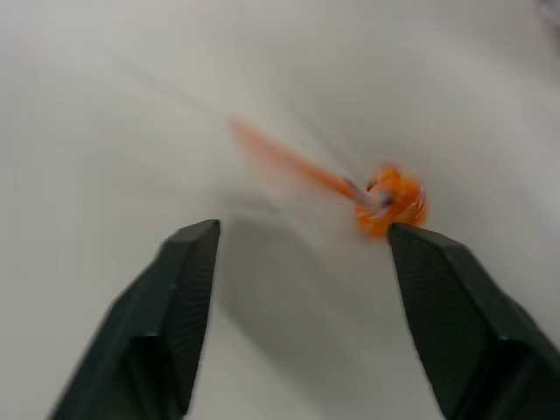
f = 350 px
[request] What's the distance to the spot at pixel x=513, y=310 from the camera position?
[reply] 0.062 m.
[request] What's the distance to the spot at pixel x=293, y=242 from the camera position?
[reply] 0.121 m.
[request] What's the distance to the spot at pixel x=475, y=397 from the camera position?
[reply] 0.063 m.
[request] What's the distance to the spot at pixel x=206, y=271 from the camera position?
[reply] 0.084 m.
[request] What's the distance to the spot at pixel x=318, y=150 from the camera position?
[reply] 0.133 m.
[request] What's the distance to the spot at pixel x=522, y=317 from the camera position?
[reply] 0.061 m.
